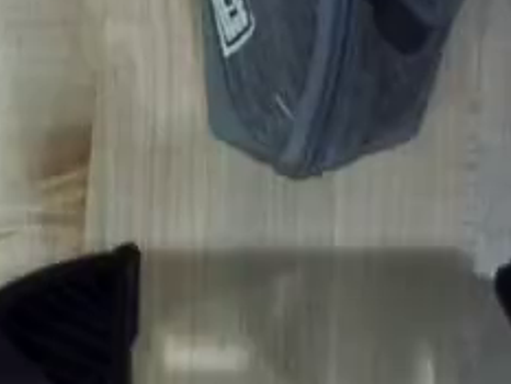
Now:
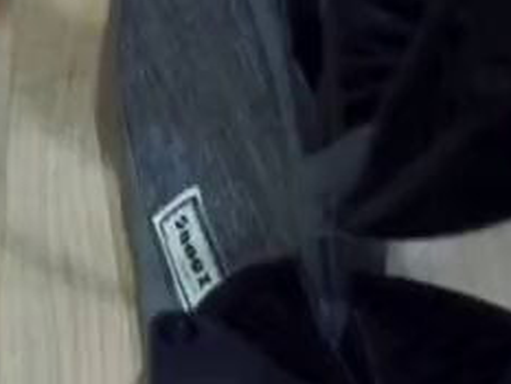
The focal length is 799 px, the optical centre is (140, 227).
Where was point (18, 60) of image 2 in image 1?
out of view
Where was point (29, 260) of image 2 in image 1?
out of view
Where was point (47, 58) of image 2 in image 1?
out of view
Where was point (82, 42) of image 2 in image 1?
out of view
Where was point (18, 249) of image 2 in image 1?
out of view
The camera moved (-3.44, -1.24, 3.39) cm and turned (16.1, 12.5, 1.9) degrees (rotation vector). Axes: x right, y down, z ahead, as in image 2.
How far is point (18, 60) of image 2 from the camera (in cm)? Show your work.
Match in image 1: out of view, so can't triangulate
Estimated depth ≈ 30.8 cm
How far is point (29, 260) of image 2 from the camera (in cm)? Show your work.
Match in image 1: out of view, so can't triangulate
Estimated depth ≈ 27.8 cm
